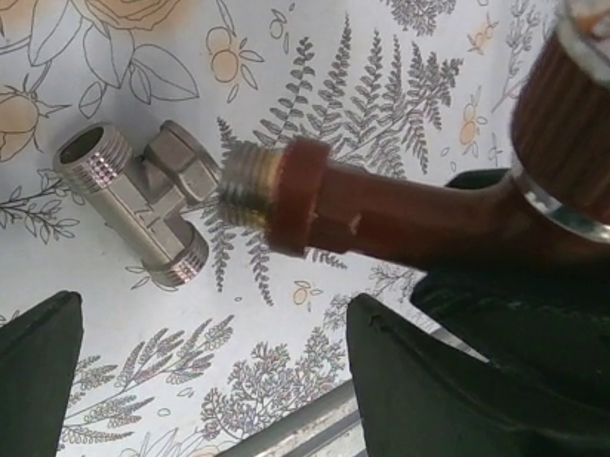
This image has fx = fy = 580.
Suppose the lens is sharp at the distance of the silvery T-shaped fitting. Is the red-brown faucet blurry from being in front of the focus or behind the focus?
Answer:
in front of the focus
A robot must accept the correct claim about distance to the camera. Which does it accept: the red-brown faucet is nearer or the silvery T-shaped fitting is nearer?
Answer:
the red-brown faucet is nearer
Would the left-right distance between the silvery T-shaped fitting and the red-brown faucet start shrinking if the silvery T-shaped fitting rolled toward the left of the picture?
Answer:
no
Would at least one of these be false in the camera view: 'the red-brown faucet is right of the gripper', 'the gripper is left of the red-brown faucet'?
Answer:
no
If this image were projected onto a see-through screen, is the silvery T-shaped fitting on the right or left for viewers on the projector's side?
Answer:
left
